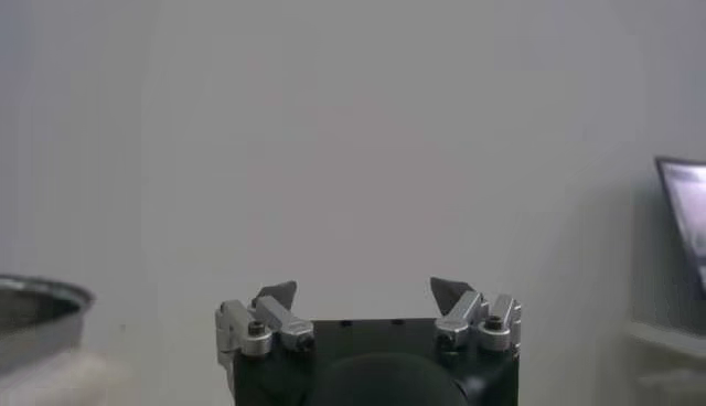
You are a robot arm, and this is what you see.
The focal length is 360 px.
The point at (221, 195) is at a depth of 52.9 cm.
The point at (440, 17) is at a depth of 57.7 cm.
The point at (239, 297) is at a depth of 51.8 cm.
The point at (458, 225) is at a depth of 55.2 cm.
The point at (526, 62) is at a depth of 58.5 cm.
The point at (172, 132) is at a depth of 53.2 cm.
